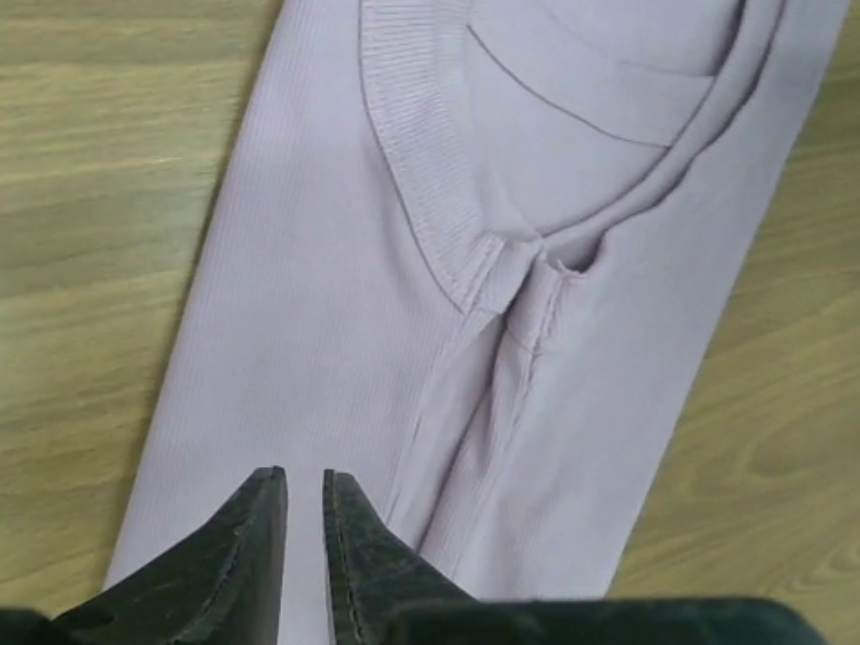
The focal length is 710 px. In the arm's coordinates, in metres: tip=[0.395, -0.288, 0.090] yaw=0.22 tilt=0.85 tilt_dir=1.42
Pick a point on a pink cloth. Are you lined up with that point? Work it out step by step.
Pink cloth: at (504, 167)
Where the gripper would land, going straight down: (225, 437)
Error right in the image ≈ 0.095 m
Error up in the image ≈ 0.085 m
Image right, in the arm's axes = (cos(yaw), sin(yaw)) = (cos(0.22), sin(0.22)) = (0.976, 0.218)
Image up, in the arm's axes = (-sin(yaw), cos(yaw)) = (-0.218, 0.976)
Move = error right × image right + error up × image up = 0.095 × (0.976, 0.218) + 0.085 × (-0.218, 0.976) = (0.074, 0.104) m
Target = tip + move = (0.395, -0.288) + (0.074, 0.104) = (0.469, -0.184) m
Distance to move = √(0.074² + 0.104²) = 0.128 m
Lined up (within 0.02 m)? 0.128 ≥ 0.02, so no
